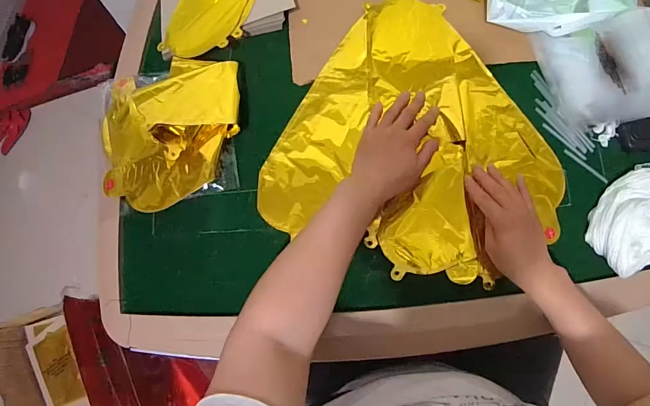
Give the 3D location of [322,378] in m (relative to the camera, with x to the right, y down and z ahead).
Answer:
(-0.012, 0.249, 0.531)

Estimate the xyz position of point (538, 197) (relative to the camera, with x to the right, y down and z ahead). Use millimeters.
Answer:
(276, -7, 466)

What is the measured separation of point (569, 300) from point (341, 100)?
37.7 cm

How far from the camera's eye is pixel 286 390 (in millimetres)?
289

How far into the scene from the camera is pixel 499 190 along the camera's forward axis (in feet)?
1.433

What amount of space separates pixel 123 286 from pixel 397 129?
0.427 meters

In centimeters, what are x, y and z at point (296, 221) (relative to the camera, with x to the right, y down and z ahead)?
(-3.6, 2.3, 49.5)

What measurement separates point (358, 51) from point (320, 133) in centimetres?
13.0

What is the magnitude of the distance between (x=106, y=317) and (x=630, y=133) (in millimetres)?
812

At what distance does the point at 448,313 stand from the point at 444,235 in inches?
3.81

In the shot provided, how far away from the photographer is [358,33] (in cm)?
53.1

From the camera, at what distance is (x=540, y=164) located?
18.63 inches

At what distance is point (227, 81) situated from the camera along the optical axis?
1.664ft

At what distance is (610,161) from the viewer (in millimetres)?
460

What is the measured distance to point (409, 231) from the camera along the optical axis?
469mm

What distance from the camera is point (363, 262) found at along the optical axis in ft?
1.553

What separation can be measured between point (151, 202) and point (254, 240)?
15.2 centimetres

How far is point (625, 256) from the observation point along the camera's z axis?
388mm
